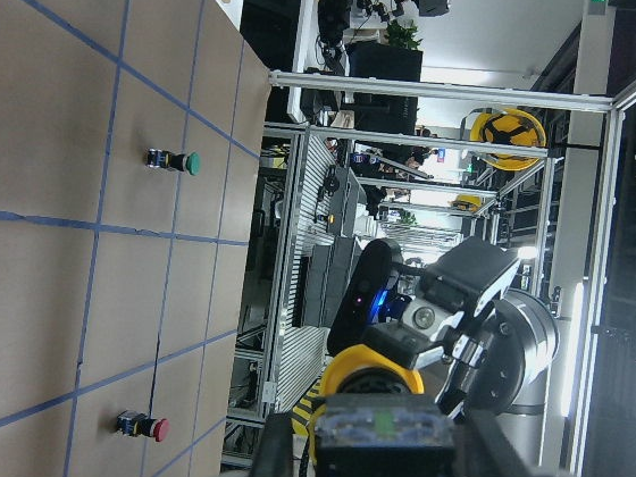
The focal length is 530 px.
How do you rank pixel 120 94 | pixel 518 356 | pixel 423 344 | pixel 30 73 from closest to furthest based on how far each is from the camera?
pixel 423 344
pixel 518 356
pixel 30 73
pixel 120 94

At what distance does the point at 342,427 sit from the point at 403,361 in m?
0.09

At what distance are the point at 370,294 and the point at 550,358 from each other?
0.16 m

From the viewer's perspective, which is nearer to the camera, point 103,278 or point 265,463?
point 265,463

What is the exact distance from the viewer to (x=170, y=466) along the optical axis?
1.14 meters

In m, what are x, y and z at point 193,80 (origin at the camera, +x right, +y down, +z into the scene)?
(-0.233, -0.298, 1.004)

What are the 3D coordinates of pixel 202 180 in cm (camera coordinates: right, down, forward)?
(-24.0, -12.2, 111.0)

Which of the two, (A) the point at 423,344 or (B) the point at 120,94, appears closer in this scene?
(A) the point at 423,344

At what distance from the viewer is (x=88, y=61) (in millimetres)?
696

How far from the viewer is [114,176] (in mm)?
790

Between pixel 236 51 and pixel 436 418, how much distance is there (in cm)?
115.1

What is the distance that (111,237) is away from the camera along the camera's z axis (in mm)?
808

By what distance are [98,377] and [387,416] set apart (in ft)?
2.50

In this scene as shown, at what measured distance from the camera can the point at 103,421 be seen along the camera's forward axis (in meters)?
0.85

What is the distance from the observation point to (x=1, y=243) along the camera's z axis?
0.59m

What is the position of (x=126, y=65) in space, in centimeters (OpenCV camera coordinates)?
(-27.9, -25.3, 78.3)

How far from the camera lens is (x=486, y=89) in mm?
1269

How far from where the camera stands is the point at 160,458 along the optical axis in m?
1.09

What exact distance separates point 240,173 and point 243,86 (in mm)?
208

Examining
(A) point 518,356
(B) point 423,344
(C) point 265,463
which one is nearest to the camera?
(C) point 265,463

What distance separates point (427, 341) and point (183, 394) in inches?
40.32

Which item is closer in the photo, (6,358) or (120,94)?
(6,358)

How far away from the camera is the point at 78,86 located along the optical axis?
68.5cm
